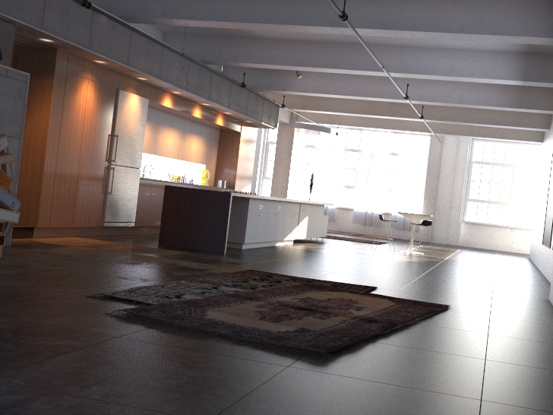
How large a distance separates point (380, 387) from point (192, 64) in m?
9.99

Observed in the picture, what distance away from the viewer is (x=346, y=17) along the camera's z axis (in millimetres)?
8278

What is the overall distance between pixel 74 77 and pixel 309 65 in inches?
172

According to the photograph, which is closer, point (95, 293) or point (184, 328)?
point (184, 328)

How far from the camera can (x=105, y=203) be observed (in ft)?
37.4

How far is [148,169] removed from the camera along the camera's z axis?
46.5ft

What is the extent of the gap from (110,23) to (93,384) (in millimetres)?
7904

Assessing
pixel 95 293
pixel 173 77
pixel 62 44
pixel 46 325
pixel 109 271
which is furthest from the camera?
pixel 173 77

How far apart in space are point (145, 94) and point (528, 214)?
14972 mm

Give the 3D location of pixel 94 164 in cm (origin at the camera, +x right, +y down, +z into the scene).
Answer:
(-287, -68, 1102)

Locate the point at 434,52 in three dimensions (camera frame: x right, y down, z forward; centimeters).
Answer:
(284, -279, 1192)

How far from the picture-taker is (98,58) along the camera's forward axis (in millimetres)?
10240

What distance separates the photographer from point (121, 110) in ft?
37.7

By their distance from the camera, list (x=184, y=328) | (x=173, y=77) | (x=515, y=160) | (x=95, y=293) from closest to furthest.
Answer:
(x=184, y=328) → (x=95, y=293) → (x=173, y=77) → (x=515, y=160)

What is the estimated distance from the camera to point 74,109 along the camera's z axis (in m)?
10.4

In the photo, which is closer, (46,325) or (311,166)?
(46,325)

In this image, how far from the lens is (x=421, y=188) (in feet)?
75.8

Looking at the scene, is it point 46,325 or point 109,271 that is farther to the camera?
point 109,271

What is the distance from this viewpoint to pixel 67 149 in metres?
10.3

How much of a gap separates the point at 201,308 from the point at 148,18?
6.49 metres

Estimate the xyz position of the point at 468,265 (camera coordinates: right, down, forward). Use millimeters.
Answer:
(3974, 1208, 13655)

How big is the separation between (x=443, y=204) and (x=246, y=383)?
20.2 metres

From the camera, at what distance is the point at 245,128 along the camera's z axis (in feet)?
55.0
